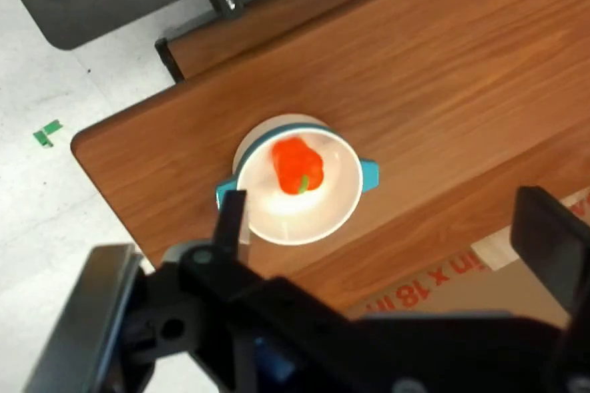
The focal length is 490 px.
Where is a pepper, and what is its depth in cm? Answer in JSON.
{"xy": [299, 163], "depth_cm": 47.2}
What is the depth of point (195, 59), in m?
0.843
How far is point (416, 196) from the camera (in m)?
0.594
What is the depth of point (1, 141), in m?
1.172
